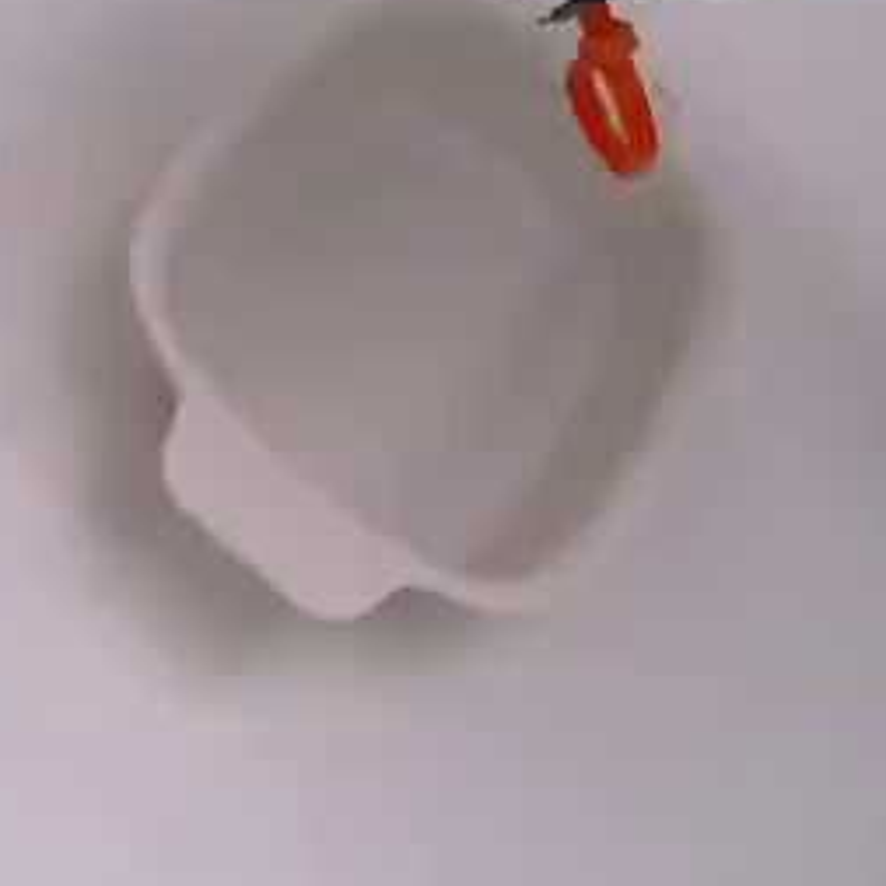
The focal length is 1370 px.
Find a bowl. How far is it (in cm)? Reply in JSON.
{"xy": [400, 341], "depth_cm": 39.2}
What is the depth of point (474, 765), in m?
0.337
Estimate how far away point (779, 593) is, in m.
0.413
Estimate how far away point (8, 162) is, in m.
0.364
